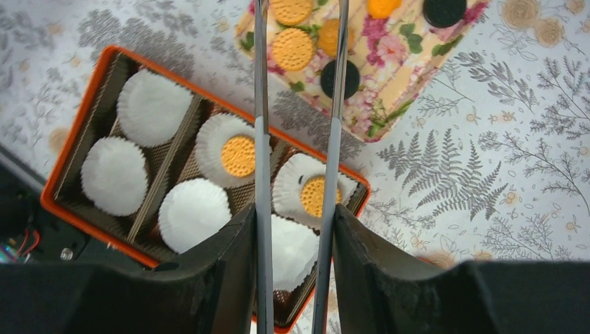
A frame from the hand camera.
- What's the z-distance of pixel 457,204 from the camera in centimeters?
- 36.3 cm
- From this vantage point, how far off is pixel 169,271 in centimeters?
- 6.7 cm
- What depth would a depth sensor at the camera report for pixel 382,195 in centimeters?
- 36.9 cm
- distance camera pixel 174,187
[centimeters]
- 36.9 cm
- How far from pixel 575,88 is pixel 174,187 in centimeters?
- 48.0 cm
